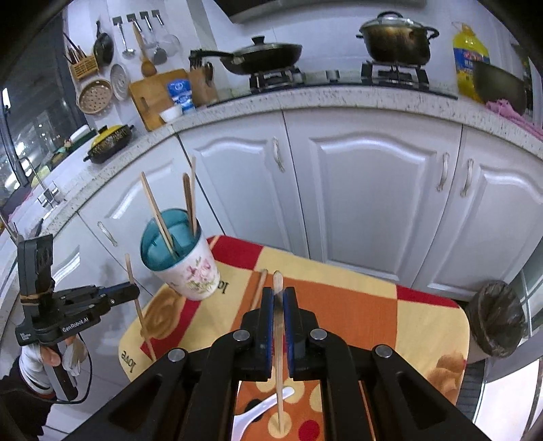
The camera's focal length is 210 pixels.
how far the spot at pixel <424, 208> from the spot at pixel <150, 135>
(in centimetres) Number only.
87

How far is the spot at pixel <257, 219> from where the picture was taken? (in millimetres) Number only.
844

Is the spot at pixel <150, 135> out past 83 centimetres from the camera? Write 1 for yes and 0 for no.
0

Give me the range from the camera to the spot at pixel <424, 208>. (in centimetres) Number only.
45

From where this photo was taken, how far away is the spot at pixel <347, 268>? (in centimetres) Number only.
80

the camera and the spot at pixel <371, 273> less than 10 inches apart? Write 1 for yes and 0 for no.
0

